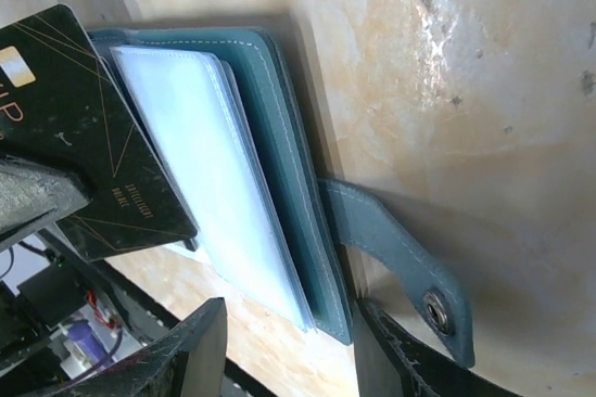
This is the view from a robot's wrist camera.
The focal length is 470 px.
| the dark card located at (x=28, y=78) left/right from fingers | left by 82 mm |
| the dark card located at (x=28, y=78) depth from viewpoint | 146 mm |
